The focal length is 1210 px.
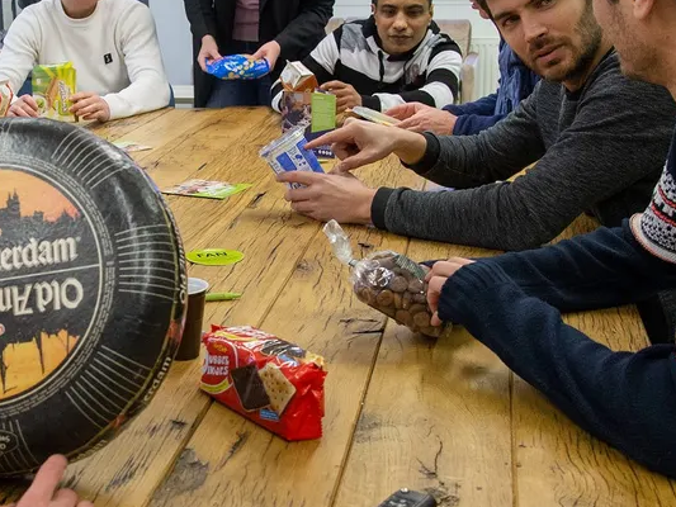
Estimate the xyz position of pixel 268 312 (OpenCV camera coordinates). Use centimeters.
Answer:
(-11, 9, 182)

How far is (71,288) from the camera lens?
3.63 feet

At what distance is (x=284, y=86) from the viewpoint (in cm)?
357

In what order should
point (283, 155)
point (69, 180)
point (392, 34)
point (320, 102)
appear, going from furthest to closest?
point (392, 34) > point (320, 102) > point (283, 155) > point (69, 180)

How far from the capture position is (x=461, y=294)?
1509 millimetres

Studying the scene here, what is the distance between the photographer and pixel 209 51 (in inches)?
182

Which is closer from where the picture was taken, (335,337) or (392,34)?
(335,337)

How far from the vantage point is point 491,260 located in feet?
5.56

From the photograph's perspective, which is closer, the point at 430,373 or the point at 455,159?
the point at 430,373

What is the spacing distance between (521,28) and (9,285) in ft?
4.71

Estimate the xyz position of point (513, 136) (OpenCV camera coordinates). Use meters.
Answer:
(0.37, -0.25, 2.70)

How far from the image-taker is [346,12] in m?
7.55

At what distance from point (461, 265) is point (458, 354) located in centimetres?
13

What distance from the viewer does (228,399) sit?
4.66ft

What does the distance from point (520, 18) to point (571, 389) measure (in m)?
1.11

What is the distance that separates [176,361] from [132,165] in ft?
1.53

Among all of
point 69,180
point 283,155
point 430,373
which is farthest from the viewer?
point 283,155

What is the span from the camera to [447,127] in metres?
3.63

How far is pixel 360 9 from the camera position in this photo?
7491 millimetres

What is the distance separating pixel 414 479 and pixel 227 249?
103cm

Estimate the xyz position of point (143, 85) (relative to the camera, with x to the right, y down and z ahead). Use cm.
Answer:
(-67, -59, 418)

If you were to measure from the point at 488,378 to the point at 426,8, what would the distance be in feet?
9.61

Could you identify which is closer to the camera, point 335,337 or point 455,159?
point 335,337
